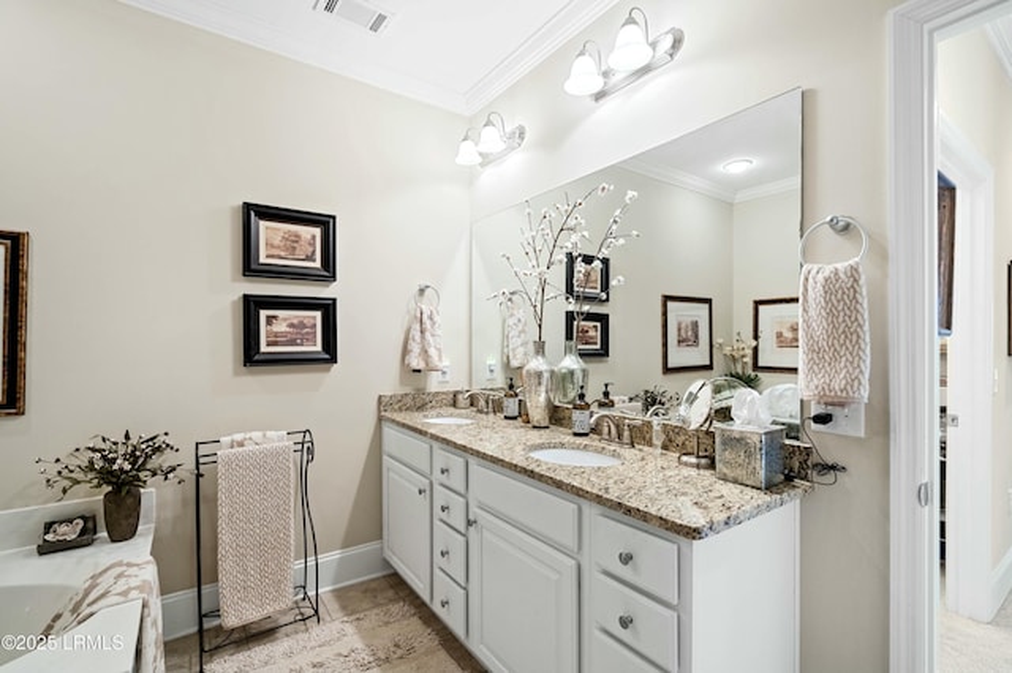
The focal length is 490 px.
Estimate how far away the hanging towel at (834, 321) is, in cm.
131.8
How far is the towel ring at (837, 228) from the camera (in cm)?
139.9
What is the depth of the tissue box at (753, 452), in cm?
139.8
